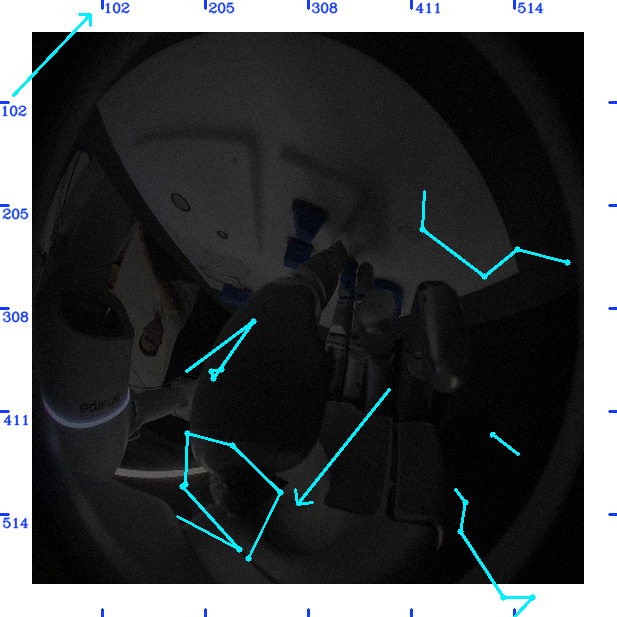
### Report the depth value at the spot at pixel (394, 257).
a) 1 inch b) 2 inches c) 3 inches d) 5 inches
d

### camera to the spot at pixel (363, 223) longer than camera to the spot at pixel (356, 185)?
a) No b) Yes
b

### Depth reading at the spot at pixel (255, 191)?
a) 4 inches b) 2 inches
a

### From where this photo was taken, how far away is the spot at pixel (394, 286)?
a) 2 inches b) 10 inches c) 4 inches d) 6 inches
d

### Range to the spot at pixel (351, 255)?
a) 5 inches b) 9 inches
a

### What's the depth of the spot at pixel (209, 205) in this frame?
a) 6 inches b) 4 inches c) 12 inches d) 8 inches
b

